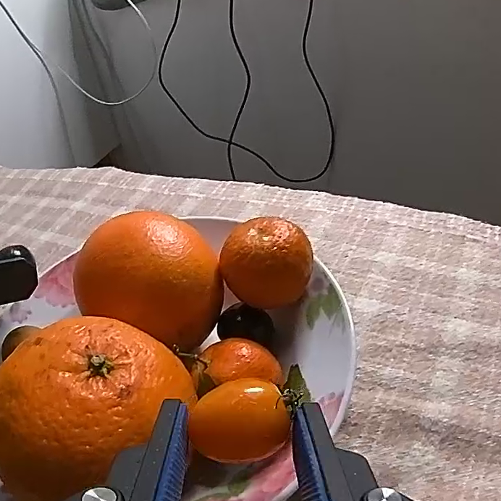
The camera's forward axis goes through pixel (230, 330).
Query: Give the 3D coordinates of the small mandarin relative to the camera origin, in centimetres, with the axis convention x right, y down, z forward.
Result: (1.2, -1.7, 17.6)
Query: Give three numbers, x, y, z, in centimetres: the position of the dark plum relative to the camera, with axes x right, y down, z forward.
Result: (0.4, 0.9, 19.0)
